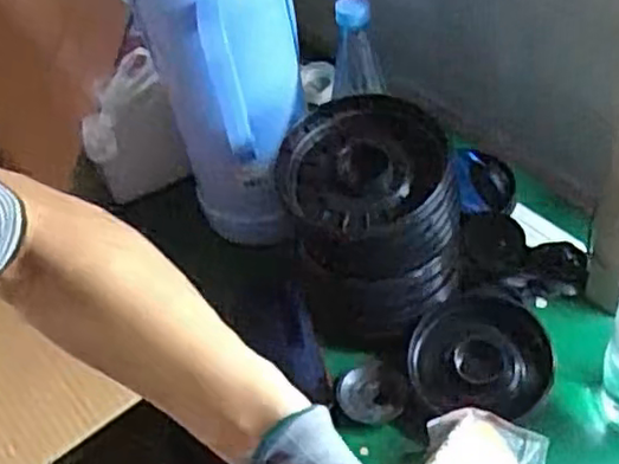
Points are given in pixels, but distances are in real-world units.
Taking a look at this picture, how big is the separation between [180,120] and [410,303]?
28.4cm

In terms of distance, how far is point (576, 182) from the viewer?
2.528 feet

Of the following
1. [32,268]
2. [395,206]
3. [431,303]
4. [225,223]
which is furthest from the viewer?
[225,223]

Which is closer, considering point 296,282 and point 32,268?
point 32,268

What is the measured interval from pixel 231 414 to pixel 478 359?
0.305m

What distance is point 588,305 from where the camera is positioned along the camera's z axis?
70.9 centimetres

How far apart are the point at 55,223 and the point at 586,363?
0.480 m

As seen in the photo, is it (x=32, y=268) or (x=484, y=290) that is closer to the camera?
(x=32, y=268)

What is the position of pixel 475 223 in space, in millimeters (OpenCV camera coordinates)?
(163, -9, 751)

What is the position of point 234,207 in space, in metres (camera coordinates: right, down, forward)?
(-0.075, -0.025, 0.793)

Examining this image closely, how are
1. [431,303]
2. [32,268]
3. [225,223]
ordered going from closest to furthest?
[32,268]
[431,303]
[225,223]

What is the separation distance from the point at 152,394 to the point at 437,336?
318mm

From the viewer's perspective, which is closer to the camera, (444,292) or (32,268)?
(32,268)

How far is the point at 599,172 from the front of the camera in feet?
2.456

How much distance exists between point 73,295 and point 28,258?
0.031m

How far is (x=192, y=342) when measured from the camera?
422 mm

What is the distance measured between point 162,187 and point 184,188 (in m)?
0.026

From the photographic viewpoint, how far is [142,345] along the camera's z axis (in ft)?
1.405

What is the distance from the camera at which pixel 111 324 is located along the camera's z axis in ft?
1.408

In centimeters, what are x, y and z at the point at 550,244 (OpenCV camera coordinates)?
(23.9, 1.2, 75.0)

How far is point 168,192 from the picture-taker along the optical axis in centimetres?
83.1

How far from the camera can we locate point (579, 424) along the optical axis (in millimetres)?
626

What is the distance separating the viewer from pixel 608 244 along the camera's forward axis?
0.713 metres
